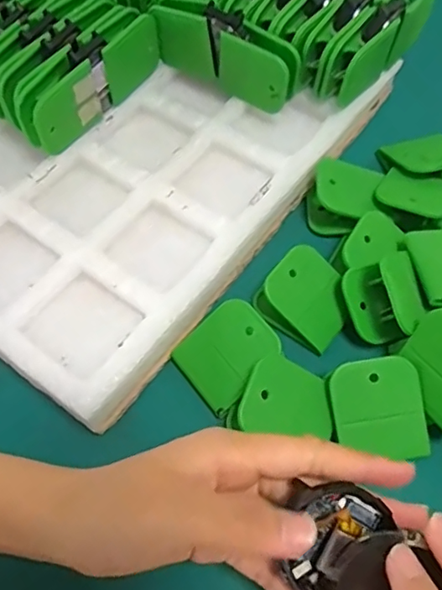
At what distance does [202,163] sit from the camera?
0.380m

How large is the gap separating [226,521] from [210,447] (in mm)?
31

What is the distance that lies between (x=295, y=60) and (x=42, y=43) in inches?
6.73

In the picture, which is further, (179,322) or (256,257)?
(256,257)

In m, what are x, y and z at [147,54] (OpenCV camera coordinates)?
(-0.055, -0.178, 0.392)

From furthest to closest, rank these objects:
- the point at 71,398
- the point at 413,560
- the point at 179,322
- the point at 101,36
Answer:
1. the point at 101,36
2. the point at 179,322
3. the point at 71,398
4. the point at 413,560

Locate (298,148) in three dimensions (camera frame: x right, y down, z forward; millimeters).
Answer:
(53, -101, 375)

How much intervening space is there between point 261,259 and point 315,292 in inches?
2.02

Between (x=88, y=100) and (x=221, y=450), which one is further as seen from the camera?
(x=88, y=100)

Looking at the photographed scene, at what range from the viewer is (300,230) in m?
0.370

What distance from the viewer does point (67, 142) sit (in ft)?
1.199

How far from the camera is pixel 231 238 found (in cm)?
33.2

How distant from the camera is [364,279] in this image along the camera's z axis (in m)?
0.325

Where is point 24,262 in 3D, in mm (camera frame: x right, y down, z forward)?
(-122, -20, 329)

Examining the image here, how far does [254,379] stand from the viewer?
0.285 meters

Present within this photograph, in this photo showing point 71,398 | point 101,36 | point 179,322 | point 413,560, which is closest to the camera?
point 413,560

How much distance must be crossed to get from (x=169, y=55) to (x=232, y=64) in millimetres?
59

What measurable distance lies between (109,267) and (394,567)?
215 millimetres

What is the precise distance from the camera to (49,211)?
0.351 m

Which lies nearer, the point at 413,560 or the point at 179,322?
the point at 413,560

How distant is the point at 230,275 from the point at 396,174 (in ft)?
0.460

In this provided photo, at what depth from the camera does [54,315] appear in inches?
12.49

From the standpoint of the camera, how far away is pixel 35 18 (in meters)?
0.367
